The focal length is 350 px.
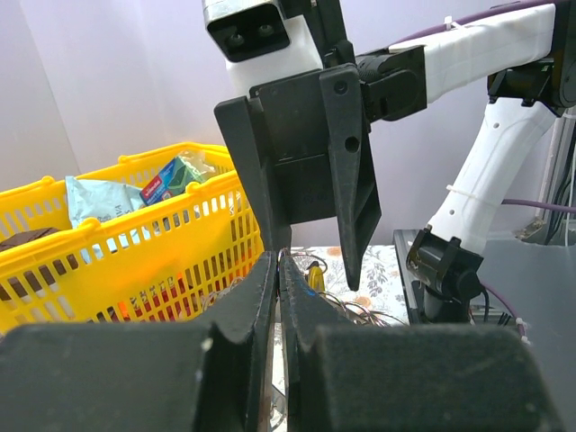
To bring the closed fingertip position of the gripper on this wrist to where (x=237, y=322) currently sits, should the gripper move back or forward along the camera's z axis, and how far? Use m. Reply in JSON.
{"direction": "back", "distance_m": 0.071}

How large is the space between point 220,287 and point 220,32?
0.487 metres

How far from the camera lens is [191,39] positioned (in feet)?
2.266

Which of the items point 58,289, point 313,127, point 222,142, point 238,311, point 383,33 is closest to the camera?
point 238,311

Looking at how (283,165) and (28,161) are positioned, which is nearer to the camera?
(283,165)

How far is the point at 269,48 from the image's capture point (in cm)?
20.8

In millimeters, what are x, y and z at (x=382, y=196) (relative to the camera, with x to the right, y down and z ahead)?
(224, -50, 776)

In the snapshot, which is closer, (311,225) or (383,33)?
(383,33)

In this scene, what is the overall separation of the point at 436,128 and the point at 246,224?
0.420 meters

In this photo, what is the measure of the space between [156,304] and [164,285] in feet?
0.109

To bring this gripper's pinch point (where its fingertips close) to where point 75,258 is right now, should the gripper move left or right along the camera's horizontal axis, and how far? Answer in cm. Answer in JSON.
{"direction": "left", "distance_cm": 25.5}

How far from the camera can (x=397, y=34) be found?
621mm

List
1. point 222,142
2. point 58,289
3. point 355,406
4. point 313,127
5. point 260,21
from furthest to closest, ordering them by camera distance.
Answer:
point 222,142 > point 58,289 > point 313,127 > point 260,21 > point 355,406

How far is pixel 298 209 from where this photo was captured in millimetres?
255

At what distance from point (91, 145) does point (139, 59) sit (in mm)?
247

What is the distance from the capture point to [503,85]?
0.422 meters

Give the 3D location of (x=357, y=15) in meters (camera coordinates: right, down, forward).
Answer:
(0.136, -0.360, 0.618)

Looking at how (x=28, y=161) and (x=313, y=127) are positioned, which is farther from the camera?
(x=28, y=161)

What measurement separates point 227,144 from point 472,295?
40.9 centimetres

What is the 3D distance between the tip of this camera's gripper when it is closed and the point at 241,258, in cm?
48.9

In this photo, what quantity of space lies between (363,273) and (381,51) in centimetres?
43.4

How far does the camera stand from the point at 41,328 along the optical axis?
0.111 feet

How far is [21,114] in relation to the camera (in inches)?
28.16

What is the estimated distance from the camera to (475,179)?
0.435 meters

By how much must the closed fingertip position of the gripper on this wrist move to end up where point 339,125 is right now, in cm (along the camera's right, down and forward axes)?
(3.5, -7.1, 5.0)

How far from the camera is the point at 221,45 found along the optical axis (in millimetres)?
202

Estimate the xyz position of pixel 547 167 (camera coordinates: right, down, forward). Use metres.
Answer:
(0.510, -0.098, 0.667)
